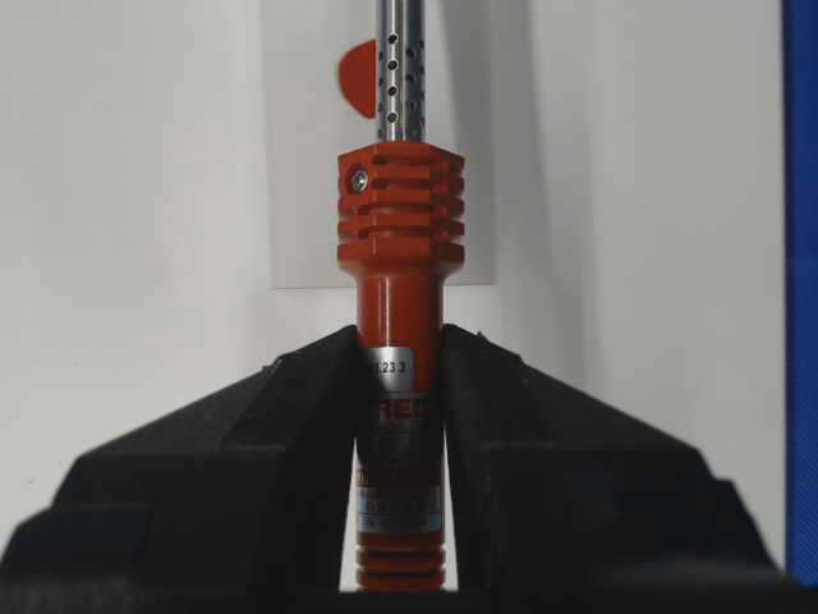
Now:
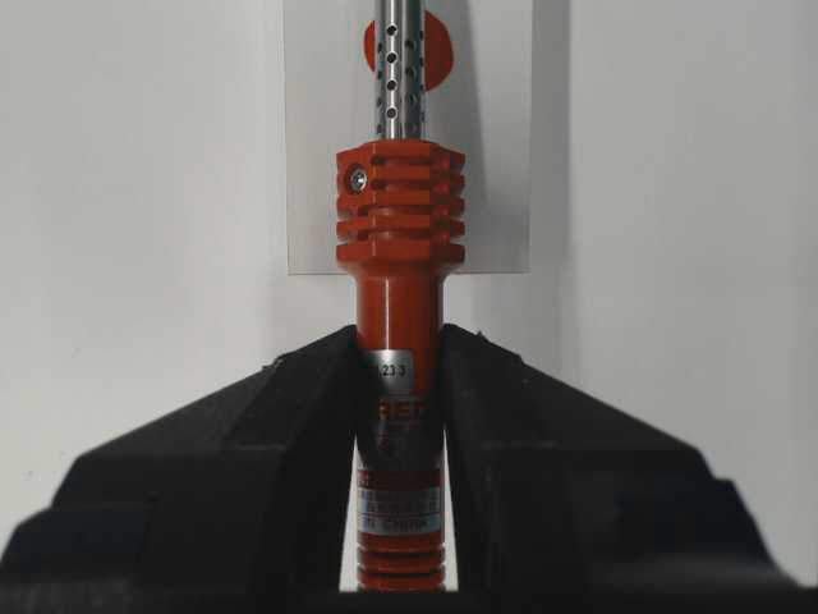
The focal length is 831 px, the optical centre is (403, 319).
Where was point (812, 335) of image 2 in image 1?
[766, 342]
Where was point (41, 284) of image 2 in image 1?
[41, 302]
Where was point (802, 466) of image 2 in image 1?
[761, 465]
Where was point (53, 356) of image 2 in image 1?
[51, 370]
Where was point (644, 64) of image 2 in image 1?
[601, 92]
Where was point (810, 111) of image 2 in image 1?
[757, 133]
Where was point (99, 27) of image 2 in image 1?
[95, 64]
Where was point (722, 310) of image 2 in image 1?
[681, 319]
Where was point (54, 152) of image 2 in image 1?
[53, 180]
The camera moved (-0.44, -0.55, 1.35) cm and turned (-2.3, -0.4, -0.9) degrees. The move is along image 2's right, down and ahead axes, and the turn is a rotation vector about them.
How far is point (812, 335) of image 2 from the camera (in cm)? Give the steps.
Same point in image 1: (766, 342)
Lens distortion: small
Corrected for the turn = (766, 342) rotated by (2.3, 0.4, 0.9) degrees = (773, 314)
Shift in x = 773 - 812 = -39 px
Pixels from centre = 773 - 403 = 370 px
Depth = (focal length * move right - pixels from centre * move ahead) / shift = (831 * (-0.44) - 370 * 1.35) / (-39) = (-365.64 - 499.5) / (-39) = -865.14 / (-39) = 22.2 cm
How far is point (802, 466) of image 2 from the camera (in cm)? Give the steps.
Same point in image 1: (761, 465)
Lens distortion: small
Corrected for the turn = (761, 465) rotated by (2.3, 0.4, 0.9) degrees = (764, 437)
Shift in x = 764 - 802 = -38 px
Pixels from centre = 764 - 403 = 361 px
Depth = (focal length * move right - pixels from centre * move ahead) / shift = (831 * (-0.44) - 361 * 1.35) / (-38) = (-365.64 - 487.35) / (-38) = -852.99 / (-38) = 22.4 cm
